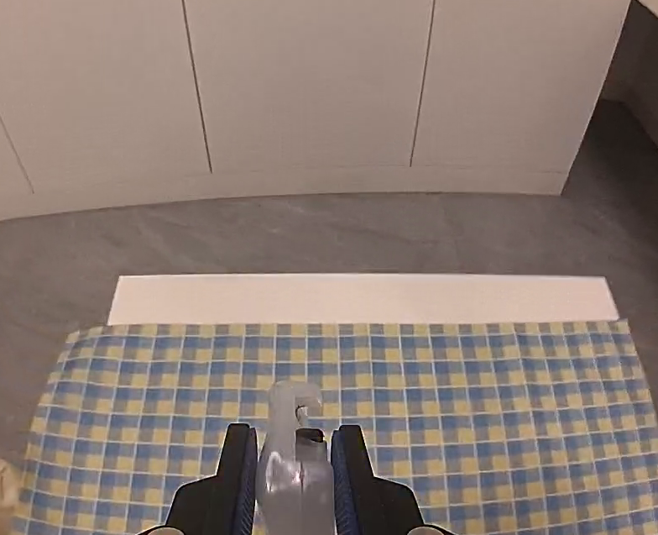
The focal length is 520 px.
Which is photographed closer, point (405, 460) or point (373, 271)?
point (405, 460)

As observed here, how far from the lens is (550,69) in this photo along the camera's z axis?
1.002m

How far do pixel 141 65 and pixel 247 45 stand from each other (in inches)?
8.52

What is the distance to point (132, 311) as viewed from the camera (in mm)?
491

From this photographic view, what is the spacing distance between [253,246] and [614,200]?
1.024m

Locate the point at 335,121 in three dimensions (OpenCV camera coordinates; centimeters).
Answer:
(1.7, -31.9, 109.7)

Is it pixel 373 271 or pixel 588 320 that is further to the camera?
pixel 373 271

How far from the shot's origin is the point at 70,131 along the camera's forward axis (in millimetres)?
1028

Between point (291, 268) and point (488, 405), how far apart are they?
72.4 cm

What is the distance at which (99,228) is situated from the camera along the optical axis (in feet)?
3.873

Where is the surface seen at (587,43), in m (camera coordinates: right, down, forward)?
(0.565, -0.493, 0.945)

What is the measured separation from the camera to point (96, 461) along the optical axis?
0.390 metres

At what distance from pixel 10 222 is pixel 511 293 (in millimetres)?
1255

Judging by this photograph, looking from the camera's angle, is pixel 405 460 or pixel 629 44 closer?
pixel 405 460

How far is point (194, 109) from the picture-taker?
3.390 feet

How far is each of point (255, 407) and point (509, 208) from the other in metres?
1.025

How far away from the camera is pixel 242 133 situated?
3.605ft

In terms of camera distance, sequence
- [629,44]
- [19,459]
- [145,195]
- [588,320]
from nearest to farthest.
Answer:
1. [588,320]
2. [19,459]
3. [145,195]
4. [629,44]

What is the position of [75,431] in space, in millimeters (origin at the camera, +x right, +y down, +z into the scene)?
(-225, 143, 403)

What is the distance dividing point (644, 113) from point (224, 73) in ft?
4.972

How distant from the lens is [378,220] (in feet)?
3.995

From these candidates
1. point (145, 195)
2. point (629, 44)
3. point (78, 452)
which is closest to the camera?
point (78, 452)

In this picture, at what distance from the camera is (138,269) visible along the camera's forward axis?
3.620 feet
